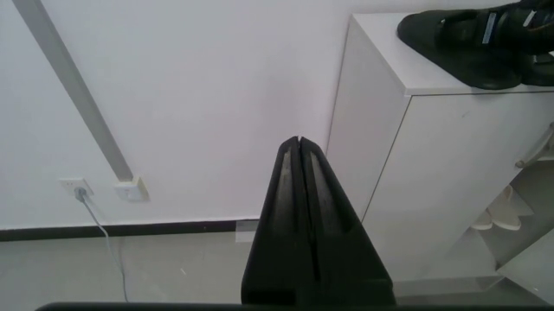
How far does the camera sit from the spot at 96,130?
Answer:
Close to 0.65 metres.
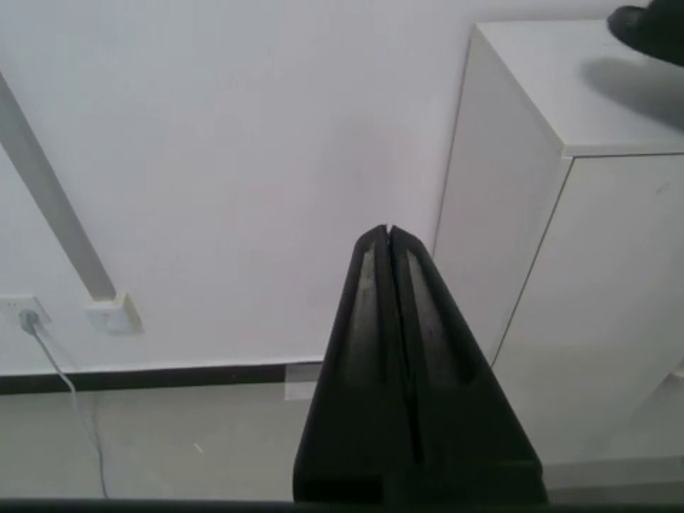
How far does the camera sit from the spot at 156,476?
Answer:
Close to 0.88 metres.
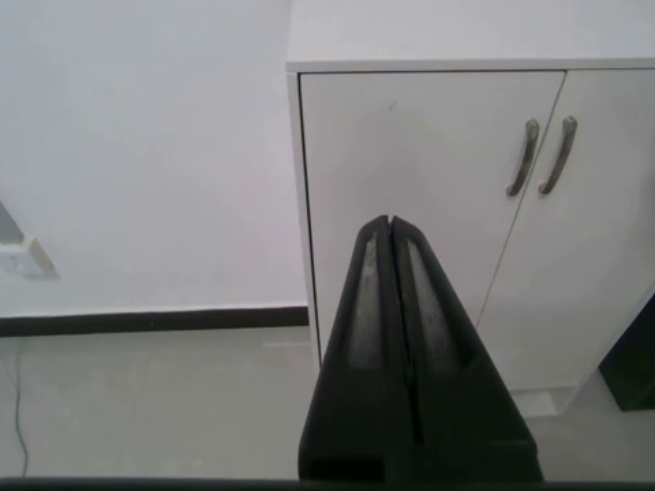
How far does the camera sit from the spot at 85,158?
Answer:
Close to 0.75 metres.
